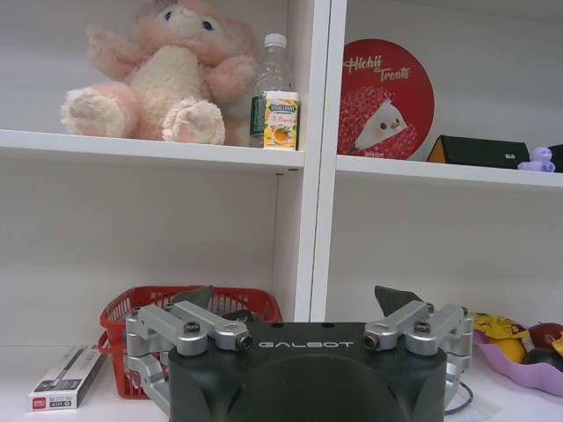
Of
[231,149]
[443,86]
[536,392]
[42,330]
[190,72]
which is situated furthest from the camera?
[443,86]

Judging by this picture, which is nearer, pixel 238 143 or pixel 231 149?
pixel 231 149

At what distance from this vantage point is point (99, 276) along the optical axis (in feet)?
1.997

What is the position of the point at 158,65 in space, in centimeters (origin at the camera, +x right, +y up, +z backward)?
(-16.8, 21.1, -48.6)

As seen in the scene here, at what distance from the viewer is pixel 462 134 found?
0.681m

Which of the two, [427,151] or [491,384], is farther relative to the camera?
[427,151]

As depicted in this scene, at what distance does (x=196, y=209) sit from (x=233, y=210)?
0.066 m

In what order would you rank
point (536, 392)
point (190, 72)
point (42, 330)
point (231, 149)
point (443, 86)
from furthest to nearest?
1. point (443, 86)
2. point (42, 330)
3. point (536, 392)
4. point (190, 72)
5. point (231, 149)

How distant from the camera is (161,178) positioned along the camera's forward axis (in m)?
0.611

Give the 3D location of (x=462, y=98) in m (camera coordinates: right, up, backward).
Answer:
(0.366, 0.227, -0.675)

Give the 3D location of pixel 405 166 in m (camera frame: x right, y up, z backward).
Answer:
(0.158, 0.057, -0.420)

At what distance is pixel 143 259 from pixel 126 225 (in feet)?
0.225

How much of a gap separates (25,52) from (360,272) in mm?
707

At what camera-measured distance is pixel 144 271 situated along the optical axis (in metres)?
0.618

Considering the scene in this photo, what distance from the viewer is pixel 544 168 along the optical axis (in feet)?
1.629

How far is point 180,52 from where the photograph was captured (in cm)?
49.4

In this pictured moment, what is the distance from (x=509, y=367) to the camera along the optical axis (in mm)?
565

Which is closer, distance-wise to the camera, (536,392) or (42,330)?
(536,392)

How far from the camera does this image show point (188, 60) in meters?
0.496

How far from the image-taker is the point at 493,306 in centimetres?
71.7

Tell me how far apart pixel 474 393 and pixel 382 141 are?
17.03 inches

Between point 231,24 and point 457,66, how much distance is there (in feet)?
1.457

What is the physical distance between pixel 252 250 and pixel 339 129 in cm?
26.5
